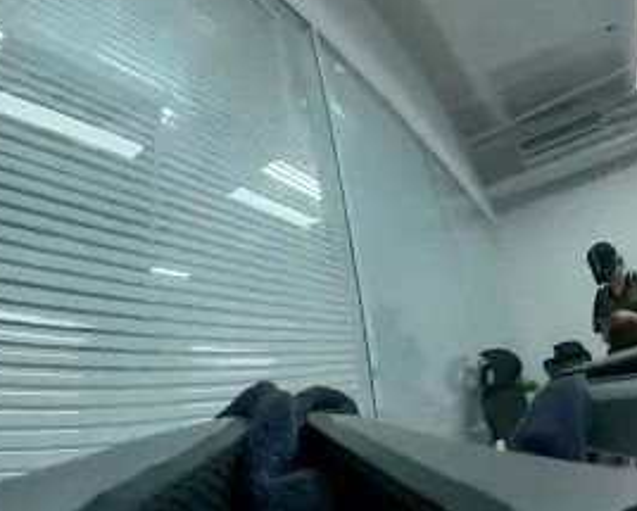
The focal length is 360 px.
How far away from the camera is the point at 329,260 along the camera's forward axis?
87.3cm

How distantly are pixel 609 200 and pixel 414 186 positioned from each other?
2671mm

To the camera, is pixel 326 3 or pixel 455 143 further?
pixel 455 143

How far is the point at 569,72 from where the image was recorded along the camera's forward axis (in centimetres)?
269.4

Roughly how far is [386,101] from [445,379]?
1.311 metres

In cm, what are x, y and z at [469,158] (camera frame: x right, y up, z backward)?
(161.0, 101.0, -358.8)

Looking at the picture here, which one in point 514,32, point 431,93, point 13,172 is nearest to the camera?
point 13,172

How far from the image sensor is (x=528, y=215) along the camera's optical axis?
3481mm

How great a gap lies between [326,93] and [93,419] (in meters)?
1.138

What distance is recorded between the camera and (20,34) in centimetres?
37.4

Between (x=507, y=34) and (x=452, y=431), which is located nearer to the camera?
(x=452, y=431)

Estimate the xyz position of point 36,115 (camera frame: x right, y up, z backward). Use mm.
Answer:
(-392, 195, -386)

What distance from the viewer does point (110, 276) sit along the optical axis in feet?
1.416

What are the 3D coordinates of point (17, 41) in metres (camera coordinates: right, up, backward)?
(-0.448, 0.321, -0.370)

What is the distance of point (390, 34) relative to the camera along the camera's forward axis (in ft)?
7.979

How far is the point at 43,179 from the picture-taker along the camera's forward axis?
0.382 m

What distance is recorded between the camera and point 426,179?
1.892 metres

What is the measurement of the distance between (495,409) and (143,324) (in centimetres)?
152.3

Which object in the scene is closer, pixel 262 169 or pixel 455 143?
pixel 262 169

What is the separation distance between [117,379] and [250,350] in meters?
0.237

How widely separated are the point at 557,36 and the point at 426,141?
1.679 meters

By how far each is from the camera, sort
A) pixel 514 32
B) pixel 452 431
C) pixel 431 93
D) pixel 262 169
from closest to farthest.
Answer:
pixel 262 169
pixel 452 431
pixel 514 32
pixel 431 93

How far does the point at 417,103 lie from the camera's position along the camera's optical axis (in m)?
2.324
